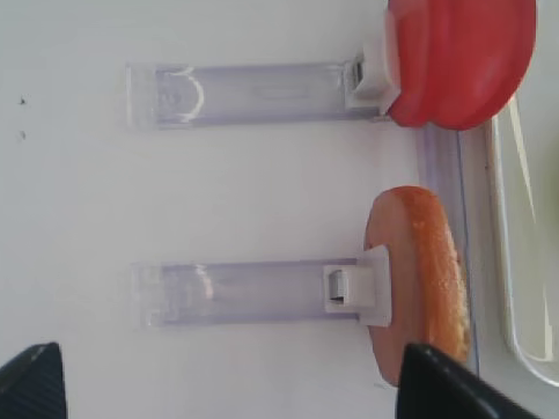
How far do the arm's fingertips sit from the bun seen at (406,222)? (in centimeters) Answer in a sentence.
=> The distance separating the bun seen at (406,222) from the fingertips is 14.0 centimeters.
